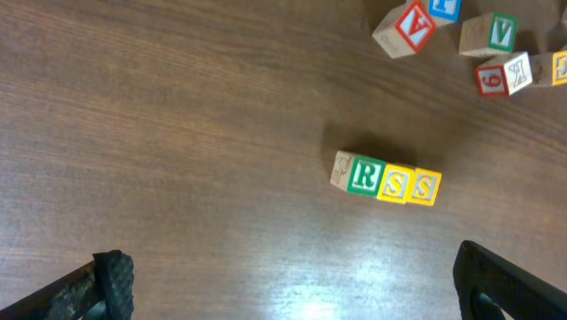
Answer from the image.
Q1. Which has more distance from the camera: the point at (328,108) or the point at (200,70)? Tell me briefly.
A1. It's the point at (328,108).

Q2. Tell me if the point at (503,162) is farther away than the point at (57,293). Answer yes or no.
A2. Yes

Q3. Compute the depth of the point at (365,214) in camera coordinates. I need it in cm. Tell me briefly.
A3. Somewhere near 29.2 cm.

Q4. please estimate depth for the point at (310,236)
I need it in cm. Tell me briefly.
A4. Roughly 27.8 cm from the viewpoint.

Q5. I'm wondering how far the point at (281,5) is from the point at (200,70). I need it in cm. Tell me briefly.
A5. They're about 8.1 cm apart.

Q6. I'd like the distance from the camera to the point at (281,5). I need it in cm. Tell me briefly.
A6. Roughly 23.8 cm.

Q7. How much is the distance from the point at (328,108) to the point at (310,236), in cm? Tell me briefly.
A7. 11.5 cm

